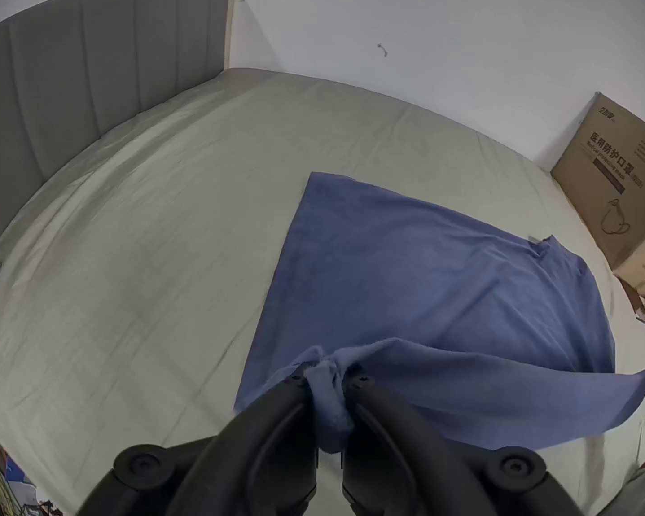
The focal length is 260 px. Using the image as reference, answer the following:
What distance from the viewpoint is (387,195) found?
0.36m

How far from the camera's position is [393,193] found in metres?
0.37

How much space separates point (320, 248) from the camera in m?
0.29

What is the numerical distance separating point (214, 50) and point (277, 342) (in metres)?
0.97

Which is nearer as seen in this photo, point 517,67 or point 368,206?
point 368,206

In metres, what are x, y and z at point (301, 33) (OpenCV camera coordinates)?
(-0.084, -0.811, 0.685)

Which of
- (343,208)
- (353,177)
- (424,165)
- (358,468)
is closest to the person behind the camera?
(358,468)

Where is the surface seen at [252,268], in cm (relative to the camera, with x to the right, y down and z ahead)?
(-7.2, 1.1, 25.7)

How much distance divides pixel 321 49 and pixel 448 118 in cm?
54.4

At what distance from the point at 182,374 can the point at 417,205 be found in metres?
0.36

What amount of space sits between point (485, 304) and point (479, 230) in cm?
14.3

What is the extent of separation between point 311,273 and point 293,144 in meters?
0.27

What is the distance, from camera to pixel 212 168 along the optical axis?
347 millimetres

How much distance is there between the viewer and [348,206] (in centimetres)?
34.0

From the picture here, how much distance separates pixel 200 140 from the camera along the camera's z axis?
1.287ft

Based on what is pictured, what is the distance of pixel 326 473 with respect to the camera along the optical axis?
0.15 meters

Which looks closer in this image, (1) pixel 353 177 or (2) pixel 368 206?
(2) pixel 368 206

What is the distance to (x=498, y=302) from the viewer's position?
28.3cm

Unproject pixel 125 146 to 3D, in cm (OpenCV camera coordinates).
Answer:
(-36.8, -20.6, 35.4)

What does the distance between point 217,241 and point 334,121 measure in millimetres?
410

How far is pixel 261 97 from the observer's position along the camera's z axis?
56.4 cm

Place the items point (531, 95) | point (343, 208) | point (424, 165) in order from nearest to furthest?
point (343, 208) < point (424, 165) < point (531, 95)

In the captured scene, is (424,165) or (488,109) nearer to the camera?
(424,165)
